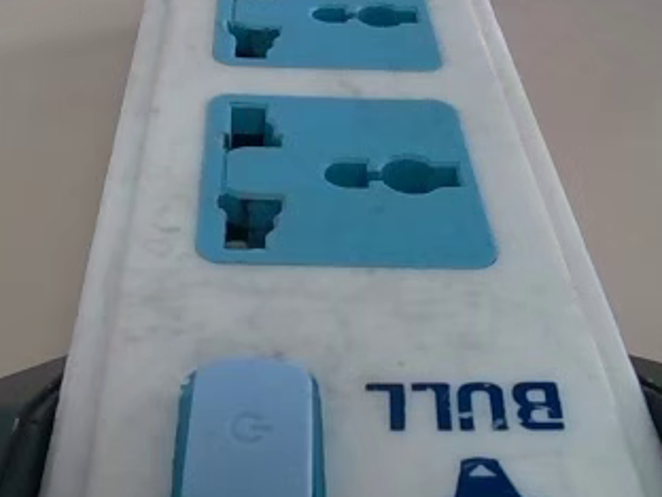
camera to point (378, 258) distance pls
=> about 9 cm
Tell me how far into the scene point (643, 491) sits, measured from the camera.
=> about 7 cm
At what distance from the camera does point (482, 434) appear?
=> about 7 cm
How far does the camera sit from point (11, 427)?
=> about 7 cm
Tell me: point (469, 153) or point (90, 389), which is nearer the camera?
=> point (90, 389)
